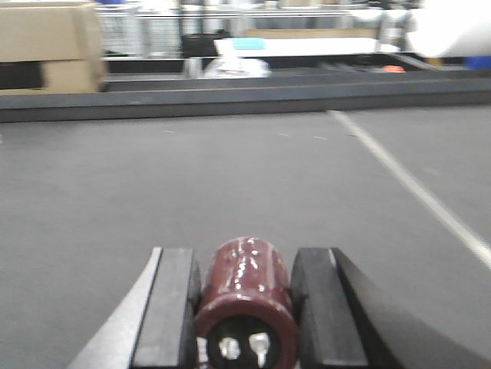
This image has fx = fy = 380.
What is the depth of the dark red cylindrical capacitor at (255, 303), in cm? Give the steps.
Real size ≈ 2.3 cm
Endpoints: (200, 303), (291, 303)
Size in pixels = 291 - 200 = 91 px
Distance from the camera = focal length × real size / size in pixels = 380 × 2.3 / 91 = 9.6 cm
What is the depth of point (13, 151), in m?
0.994
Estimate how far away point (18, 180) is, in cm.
84.1
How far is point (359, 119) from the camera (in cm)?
104.7
